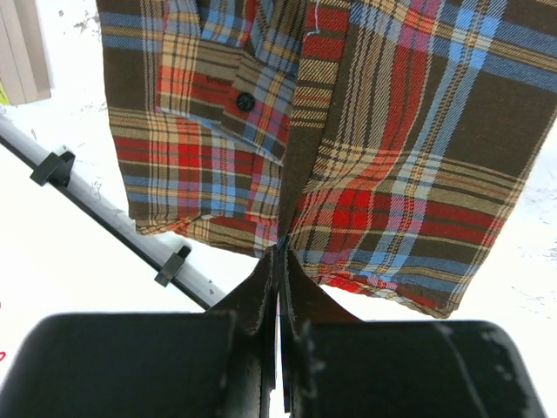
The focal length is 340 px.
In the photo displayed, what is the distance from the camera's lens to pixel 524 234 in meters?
0.219

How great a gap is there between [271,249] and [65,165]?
27.9 centimetres

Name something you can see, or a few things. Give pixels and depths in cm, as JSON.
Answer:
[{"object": "white table", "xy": [535, 286], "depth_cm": 23.2}]

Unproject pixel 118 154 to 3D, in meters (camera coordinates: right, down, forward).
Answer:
(-0.131, -0.044, 0.271)

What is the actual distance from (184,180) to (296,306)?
0.214 meters

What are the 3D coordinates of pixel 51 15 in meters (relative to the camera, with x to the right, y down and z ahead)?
(-0.182, -0.153, 0.265)

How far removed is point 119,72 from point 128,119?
34 millimetres

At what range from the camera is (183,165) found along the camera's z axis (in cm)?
27.1

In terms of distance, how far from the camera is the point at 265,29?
7.86 inches

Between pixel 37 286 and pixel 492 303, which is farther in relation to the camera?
pixel 37 286

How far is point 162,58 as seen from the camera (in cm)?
22.7

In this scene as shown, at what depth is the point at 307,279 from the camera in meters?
0.102

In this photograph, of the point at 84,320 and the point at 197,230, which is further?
the point at 197,230

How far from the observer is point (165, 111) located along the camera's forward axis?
240mm

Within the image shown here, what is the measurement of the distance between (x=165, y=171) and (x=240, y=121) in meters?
0.085

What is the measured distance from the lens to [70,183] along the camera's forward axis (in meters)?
0.341

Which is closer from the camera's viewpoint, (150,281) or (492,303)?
(492,303)

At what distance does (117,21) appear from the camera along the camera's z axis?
0.761ft
